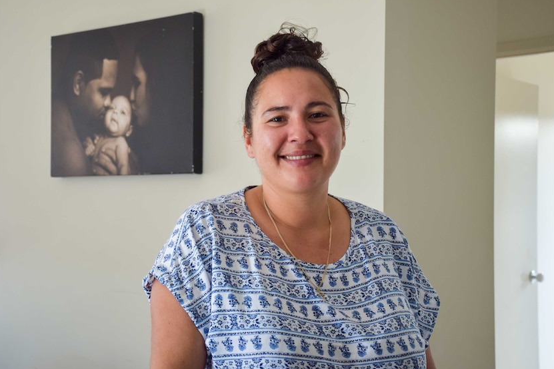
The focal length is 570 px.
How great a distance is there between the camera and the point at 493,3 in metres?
2.38

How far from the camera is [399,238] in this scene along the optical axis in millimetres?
1406

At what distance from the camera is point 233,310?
109cm

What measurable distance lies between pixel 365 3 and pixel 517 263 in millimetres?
2080

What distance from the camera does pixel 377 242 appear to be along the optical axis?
136 cm

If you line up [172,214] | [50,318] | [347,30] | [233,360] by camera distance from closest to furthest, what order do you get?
[233,360] < [347,30] < [172,214] < [50,318]

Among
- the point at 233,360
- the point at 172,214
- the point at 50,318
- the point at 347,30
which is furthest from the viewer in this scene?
the point at 50,318

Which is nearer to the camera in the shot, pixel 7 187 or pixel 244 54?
pixel 244 54

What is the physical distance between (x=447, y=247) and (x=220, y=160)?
3.03 feet

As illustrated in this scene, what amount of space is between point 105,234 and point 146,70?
745mm

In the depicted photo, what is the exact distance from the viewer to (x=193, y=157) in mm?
2214

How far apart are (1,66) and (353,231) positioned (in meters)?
2.35

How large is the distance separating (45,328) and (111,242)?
641 mm

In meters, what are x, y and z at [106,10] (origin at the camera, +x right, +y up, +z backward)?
(-0.75, 0.76, -2.52)

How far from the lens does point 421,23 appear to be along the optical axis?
205 centimetres

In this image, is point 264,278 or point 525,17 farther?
point 525,17

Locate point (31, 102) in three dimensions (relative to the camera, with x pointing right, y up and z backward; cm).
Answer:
(-120, 40, -281)

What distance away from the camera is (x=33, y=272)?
2.81m

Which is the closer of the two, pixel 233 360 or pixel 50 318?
pixel 233 360

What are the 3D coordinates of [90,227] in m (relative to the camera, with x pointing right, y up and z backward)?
(-0.84, -0.19, -2.58)

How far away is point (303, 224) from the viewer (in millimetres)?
1329

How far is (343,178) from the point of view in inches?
76.5

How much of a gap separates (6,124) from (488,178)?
2.34 metres
